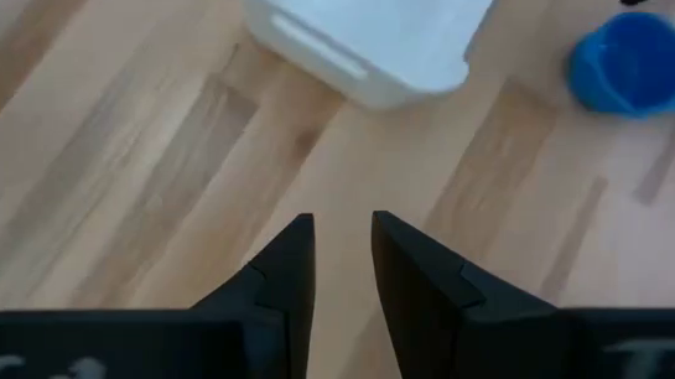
Q1. Left of the end effector or right of it, where's the basket at (375,8)?
A1. right

Q2. How far forward must the end effector still travel before its fingertips draw even with the basket at (375,8) in cm? Digits only.
A2. 19.4

Q3. In the hand cam, gripper up or down to aim squarely at the basket at (375,8)?
A3. up

